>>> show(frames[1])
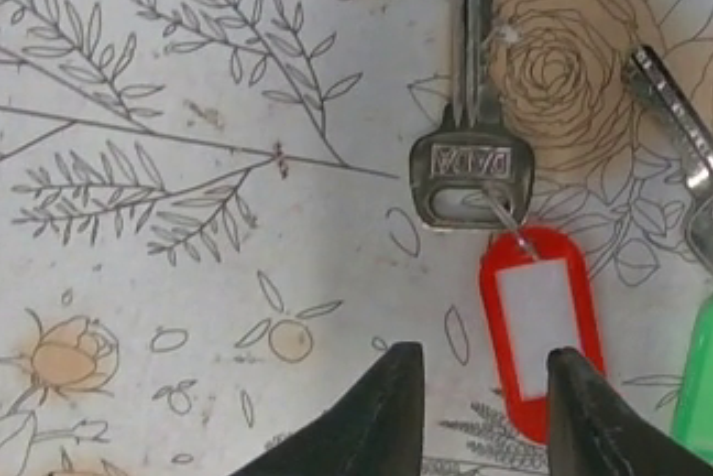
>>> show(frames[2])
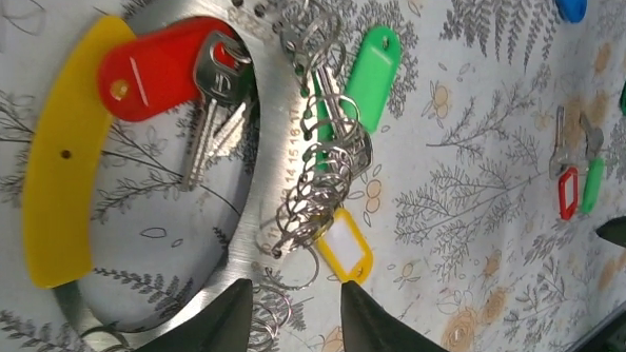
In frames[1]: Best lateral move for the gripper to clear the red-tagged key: left.
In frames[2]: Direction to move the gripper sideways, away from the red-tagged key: right.
